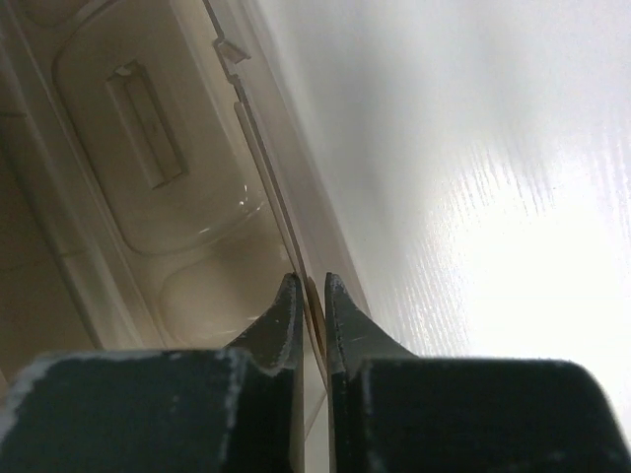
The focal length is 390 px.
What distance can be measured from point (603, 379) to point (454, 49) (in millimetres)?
201

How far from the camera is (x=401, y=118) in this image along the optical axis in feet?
0.722

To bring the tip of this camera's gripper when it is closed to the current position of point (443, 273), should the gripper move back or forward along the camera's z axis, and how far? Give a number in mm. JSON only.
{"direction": "forward", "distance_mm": 80}

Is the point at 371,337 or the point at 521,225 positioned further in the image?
the point at 521,225

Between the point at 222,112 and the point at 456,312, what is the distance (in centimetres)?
19.0

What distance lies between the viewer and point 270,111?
0.768 feet

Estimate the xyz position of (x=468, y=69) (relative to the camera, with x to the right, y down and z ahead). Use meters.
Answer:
(0.080, -0.091, 0.205)

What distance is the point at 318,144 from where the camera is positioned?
23.6 cm

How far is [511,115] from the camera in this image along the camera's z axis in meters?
0.204

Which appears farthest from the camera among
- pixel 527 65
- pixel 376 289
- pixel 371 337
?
pixel 376 289

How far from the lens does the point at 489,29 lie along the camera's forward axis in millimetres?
199

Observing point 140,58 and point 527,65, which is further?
point 140,58

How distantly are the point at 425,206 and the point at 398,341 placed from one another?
0.087 meters

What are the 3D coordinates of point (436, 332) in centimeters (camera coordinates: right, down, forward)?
(7.2, 5.8, 23.8)

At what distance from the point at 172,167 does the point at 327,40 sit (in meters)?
0.127

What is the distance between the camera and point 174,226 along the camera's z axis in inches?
10.34

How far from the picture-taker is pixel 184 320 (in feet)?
0.891

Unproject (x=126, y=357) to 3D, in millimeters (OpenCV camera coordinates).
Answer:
(-18, 11, 35)

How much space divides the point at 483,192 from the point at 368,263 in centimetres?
7.9

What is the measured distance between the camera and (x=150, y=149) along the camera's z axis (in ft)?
0.844

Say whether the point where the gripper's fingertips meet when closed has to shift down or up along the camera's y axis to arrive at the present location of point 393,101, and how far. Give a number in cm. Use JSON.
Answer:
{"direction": "up", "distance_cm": 9.5}

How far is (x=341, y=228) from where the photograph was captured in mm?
241

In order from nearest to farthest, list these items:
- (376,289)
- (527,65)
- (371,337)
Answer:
(371,337), (527,65), (376,289)

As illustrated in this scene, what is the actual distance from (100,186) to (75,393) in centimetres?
28.1

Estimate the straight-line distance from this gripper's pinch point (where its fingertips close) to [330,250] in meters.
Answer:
0.091

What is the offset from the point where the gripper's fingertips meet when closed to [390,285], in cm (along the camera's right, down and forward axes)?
(4.5, 1.2, 9.0)
